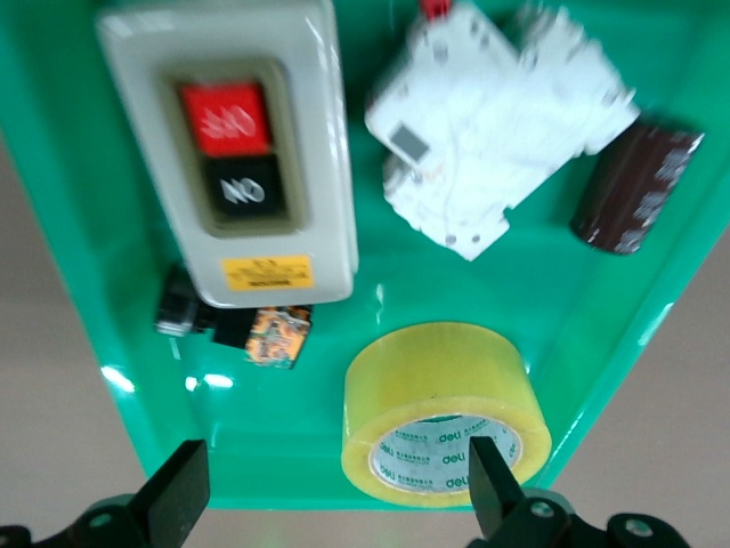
Along the gripper's pointing direction, the green tray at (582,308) lies ahead of the fingertips by 2.8in.
The gripper's remaining advance to be level with the tape is 1.9in.
Looking through the wrist camera, the vertical separation between the gripper's forward line and the tape is 0.3in up.
Aligning the claw with the green tray in the gripper frame takes 4.8in to the right and 1.6in up.
Measured sideways from the fingers, the position of the tape is 1.7in to the right.
